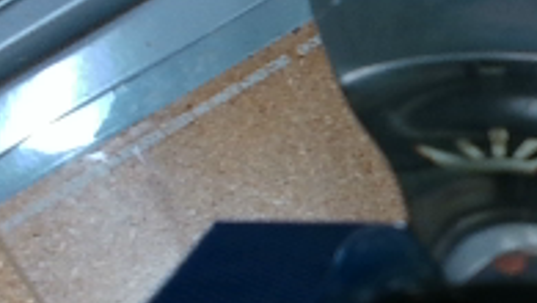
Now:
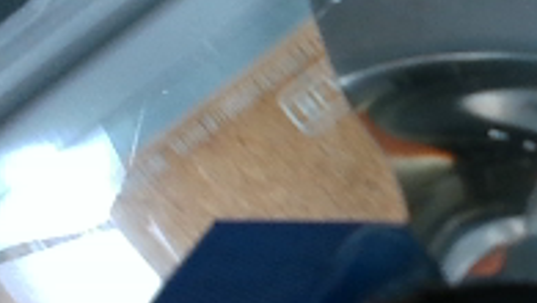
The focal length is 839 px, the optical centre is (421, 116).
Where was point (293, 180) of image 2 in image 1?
hidden
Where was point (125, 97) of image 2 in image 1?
out of view
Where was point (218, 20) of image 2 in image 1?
out of view
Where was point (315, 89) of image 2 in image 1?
hidden
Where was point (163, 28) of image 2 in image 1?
out of view
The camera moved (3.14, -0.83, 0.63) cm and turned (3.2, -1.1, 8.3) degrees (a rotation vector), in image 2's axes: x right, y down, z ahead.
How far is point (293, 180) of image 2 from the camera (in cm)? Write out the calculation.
In image 1: hidden, so can't triangulate
Depth by eye ≈ 26.2 cm
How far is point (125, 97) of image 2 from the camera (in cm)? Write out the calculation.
In image 1: out of view, so can't triangulate
Depth by eye ≈ 19.6 cm
